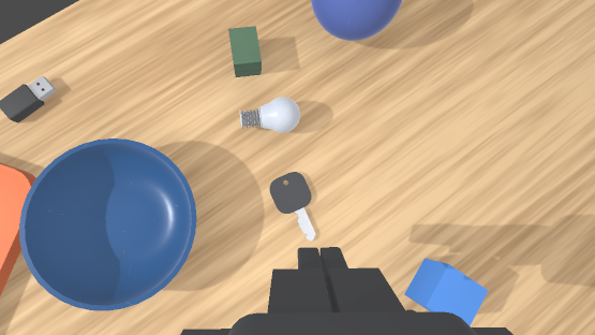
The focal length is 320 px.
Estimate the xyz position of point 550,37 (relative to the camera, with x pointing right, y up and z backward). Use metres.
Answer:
(0.206, 0.106, -0.277)

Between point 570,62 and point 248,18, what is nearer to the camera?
point 248,18

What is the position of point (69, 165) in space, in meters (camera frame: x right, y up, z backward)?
(-0.141, 0.001, -0.195)

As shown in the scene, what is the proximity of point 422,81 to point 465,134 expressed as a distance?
2.06 inches

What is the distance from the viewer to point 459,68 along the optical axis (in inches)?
10.34

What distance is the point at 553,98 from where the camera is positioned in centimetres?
26.9

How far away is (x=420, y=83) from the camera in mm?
257

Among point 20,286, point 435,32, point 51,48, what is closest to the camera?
point 20,286

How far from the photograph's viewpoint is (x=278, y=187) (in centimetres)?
22.8

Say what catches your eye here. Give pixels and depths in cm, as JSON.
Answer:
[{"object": "block", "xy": [446, 290], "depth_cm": 20.4}, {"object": "bowl", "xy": [107, 224], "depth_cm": 20.9}, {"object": "key", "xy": [294, 199], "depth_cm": 22.8}, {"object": "ball", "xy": [356, 6], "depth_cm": 20.4}, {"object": "bulb", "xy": [273, 115], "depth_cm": 21.6}, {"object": "plug", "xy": [26, 99], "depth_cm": 21.0}]

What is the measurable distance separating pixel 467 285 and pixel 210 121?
0.660 ft

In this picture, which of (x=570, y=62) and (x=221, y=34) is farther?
(x=570, y=62)

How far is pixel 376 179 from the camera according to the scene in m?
0.241

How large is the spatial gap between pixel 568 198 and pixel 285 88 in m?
0.231

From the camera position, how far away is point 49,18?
22.9cm

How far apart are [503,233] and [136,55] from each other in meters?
0.299

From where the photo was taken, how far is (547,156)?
26.0cm

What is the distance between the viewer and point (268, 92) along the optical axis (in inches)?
9.47
